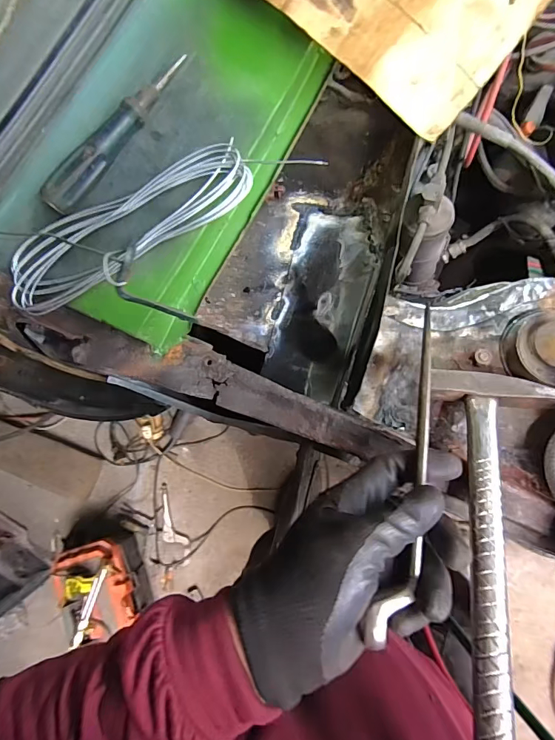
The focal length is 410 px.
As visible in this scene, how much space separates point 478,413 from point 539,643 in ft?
4.519

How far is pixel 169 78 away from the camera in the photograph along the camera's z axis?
327mm

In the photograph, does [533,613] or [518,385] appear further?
[533,613]

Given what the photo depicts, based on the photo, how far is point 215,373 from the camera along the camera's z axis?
0.358 m

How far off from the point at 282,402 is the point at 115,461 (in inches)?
47.35

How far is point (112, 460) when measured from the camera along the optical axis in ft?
4.588

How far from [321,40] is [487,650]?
0.427m

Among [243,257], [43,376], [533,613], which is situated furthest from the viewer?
[533,613]

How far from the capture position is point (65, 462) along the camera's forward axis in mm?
1359

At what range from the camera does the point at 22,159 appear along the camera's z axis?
32.8 centimetres

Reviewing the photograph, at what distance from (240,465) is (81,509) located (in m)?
0.564

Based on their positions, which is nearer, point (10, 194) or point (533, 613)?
point (10, 194)

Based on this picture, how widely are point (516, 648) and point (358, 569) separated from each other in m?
1.458

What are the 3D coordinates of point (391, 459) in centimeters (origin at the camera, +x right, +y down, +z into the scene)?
(8.1, 6.4, 29.2)

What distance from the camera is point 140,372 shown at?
0.358 m

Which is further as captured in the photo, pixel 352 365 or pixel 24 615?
pixel 24 615

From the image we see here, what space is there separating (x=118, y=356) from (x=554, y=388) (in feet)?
1.194

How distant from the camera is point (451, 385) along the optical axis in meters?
0.343

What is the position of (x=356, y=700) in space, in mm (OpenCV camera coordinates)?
(59, 249, 312)

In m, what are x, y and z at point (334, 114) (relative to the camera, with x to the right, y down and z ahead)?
(0.061, -0.272, 0.435)

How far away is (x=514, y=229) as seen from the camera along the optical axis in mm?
632

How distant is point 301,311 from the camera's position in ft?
1.455

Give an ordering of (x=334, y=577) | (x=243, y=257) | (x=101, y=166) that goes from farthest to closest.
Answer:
(x=243, y=257) > (x=101, y=166) > (x=334, y=577)
